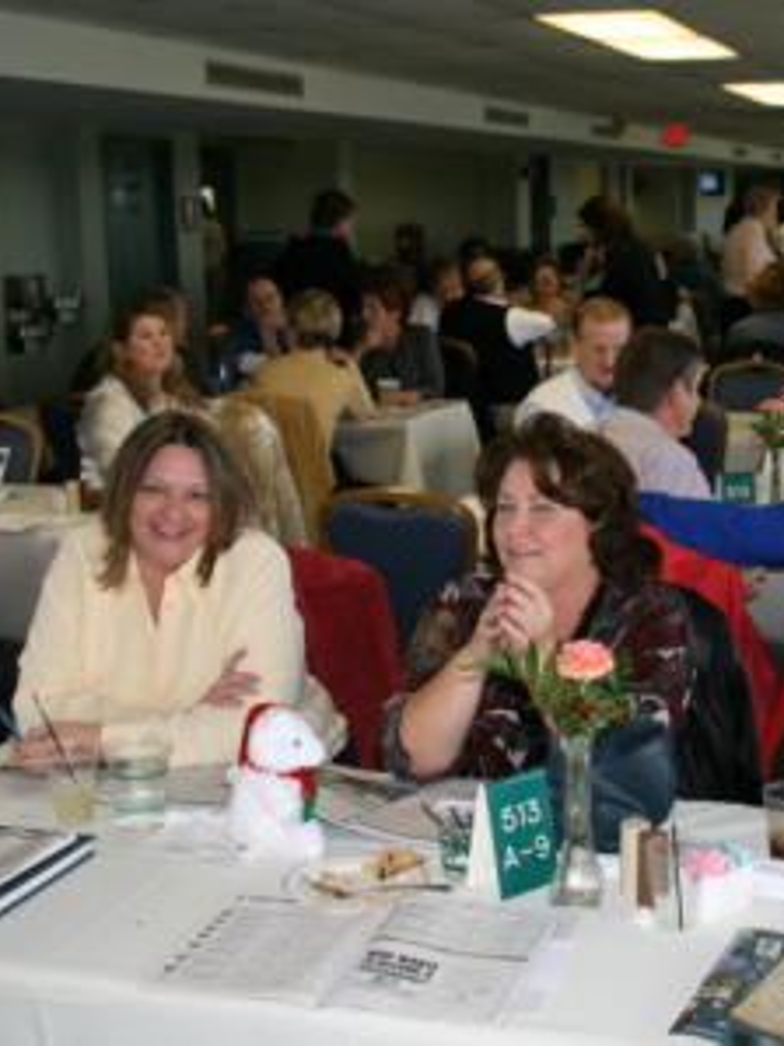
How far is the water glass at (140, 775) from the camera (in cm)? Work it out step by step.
Edge pixels: (136, 722), (136, 829)
Physical size ~ 16.3 cm
Size in the image = 829 - 722 = 107 px
Focal length ~ 1560 px
Distance = focal length * physical size / size in the image = 1560 * 16.3 / 107 = 237.6 cm
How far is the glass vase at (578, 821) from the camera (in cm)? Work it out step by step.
Edge pixels: (582, 735), (578, 907)
Physical size ~ 22.4 cm
Size in the image = sqrt((582 - 578)**2 + (907 - 735)**2) = 172 px
Distance = focal length * physical size / size in the image = 1560 * 22.4 / 172 = 203.2 cm
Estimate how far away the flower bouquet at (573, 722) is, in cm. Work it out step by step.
Edge pixels: (524, 646), (595, 905)
Physical size ~ 35.0 cm
Size in the image = sqrt((595 - 524)**2 + (905 - 646)**2) = 269 px
Distance = focal length * physical size / size in the image = 1560 * 35.0 / 269 = 203.0 cm
